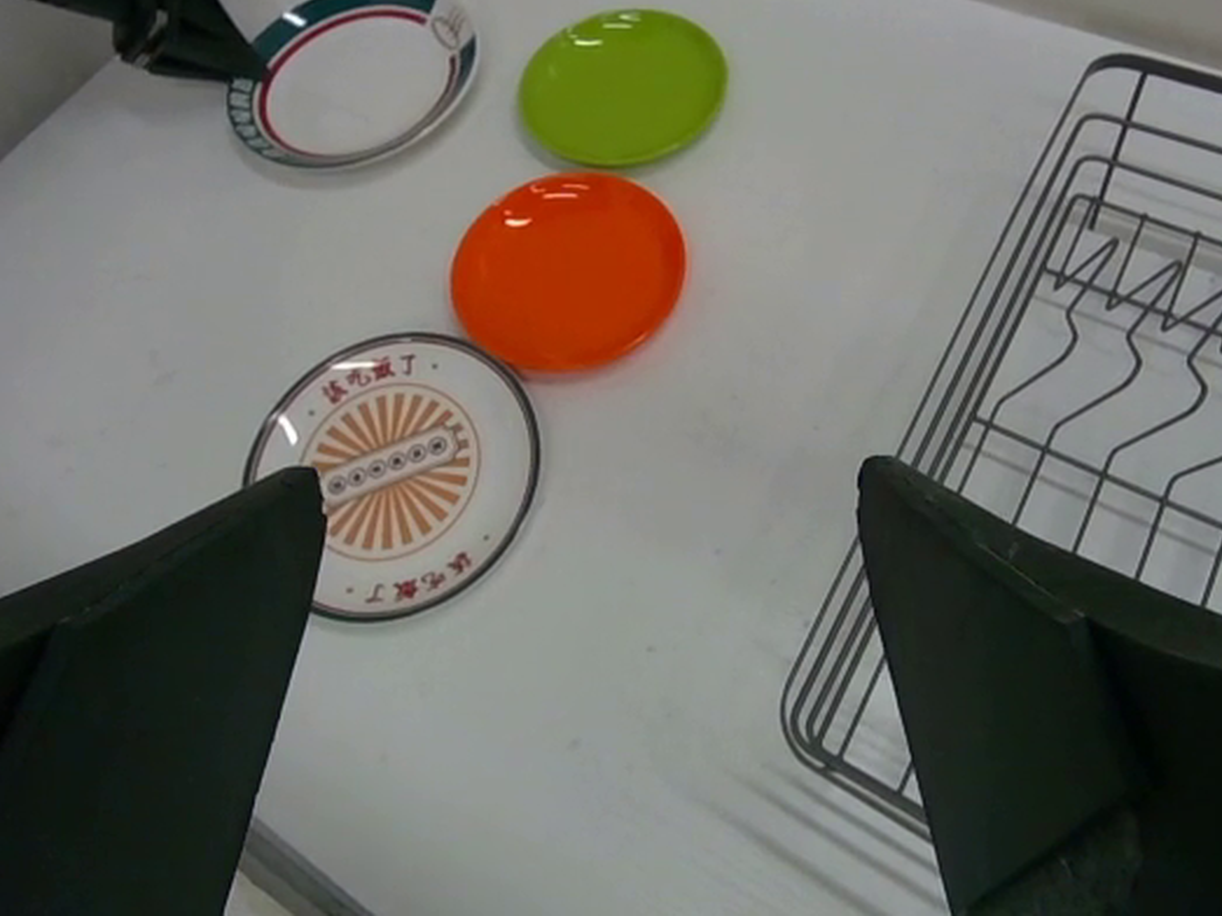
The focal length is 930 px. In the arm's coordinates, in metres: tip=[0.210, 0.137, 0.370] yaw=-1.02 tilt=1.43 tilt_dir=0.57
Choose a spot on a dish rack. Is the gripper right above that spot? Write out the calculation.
Dish rack: pixel (1178, 473)
Where the gripper would land: (707, 781)
Offset right in the picture ≈ 0.256 m
Offset up in the picture ≈ 0.141 m
Picture right, in the arm's axes = (cos(yaw), sin(yaw)) = (cos(-1.02), sin(-1.02)) = (0.523, -0.852)
Picture up, in the arm's axes = (-sin(yaw), cos(yaw)) = (0.852, 0.523)
Move = offset right × picture right + offset up × picture up = 0.256 × (0.523, -0.852) + 0.141 × (0.852, 0.523) = (0.254, -0.144) m
Target = tip + move = (0.210, 0.137) + (0.254, -0.144) = (0.464, -0.007) m
Length of the move = √(0.254² + (-0.144)²) = 0.292 m
Lined up (within 0.02 m)? 0.292 ≥ 0.02, so no
